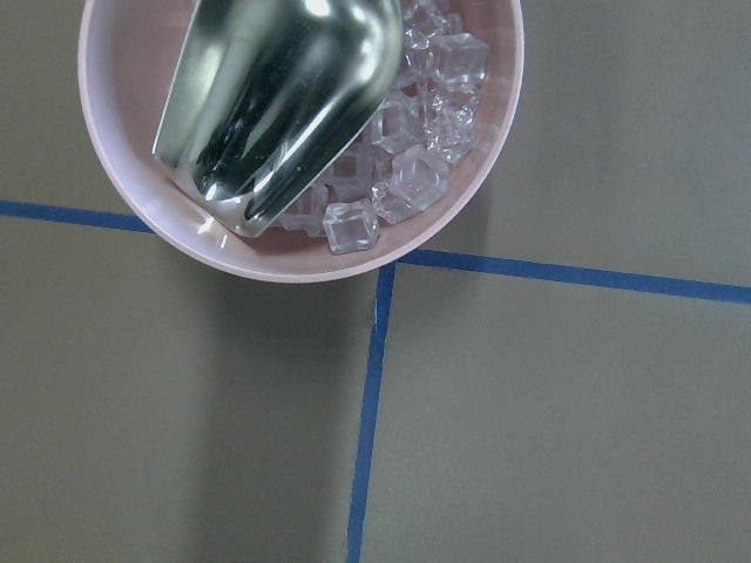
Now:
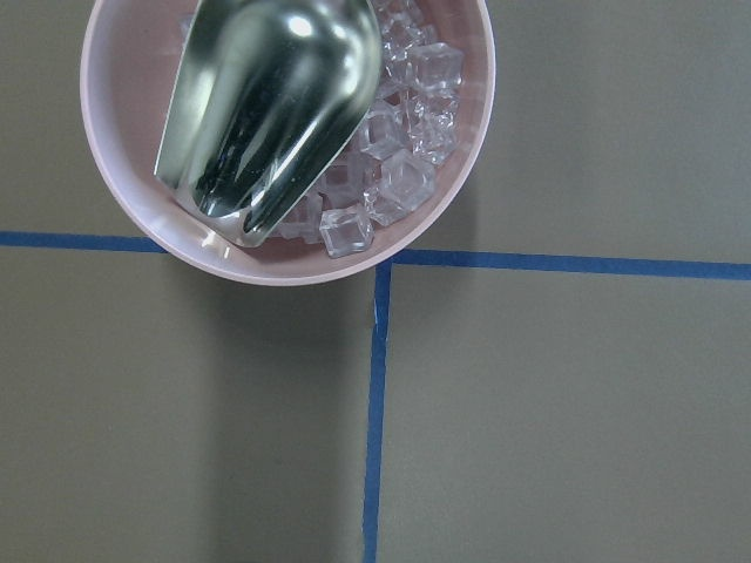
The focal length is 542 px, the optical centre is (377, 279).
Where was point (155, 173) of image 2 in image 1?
[153, 151]
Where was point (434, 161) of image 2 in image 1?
[449, 159]
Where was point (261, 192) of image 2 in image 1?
[264, 179]
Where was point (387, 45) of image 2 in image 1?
[409, 31]
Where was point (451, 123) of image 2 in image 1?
[470, 120]
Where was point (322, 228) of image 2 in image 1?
[325, 222]
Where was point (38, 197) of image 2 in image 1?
[32, 167]
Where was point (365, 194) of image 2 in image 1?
[374, 188]
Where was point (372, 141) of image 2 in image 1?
[385, 133]
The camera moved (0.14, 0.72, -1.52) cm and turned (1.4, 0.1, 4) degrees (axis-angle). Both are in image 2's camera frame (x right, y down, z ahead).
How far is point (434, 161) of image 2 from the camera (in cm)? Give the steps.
Same point in image 1: (449, 159)
Lens distortion: small
Corrected for the turn = (449, 159) rotated by (-1.4, -0.1, -4) degrees = (440, 168)
Shift in y = 168 - 161 = 7 px, too small to triangulate
Estimated depth ≈ 29.7 cm
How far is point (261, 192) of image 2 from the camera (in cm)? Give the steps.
Same point in image 1: (264, 179)
Lens distortion: small
Corrected for the turn = (264, 179) rotated by (-1.4, -0.1, -4) degrees = (257, 201)
Shift in y = 201 - 192 = 9 px, too small to triangulate
Estimated depth ≈ 28.4 cm
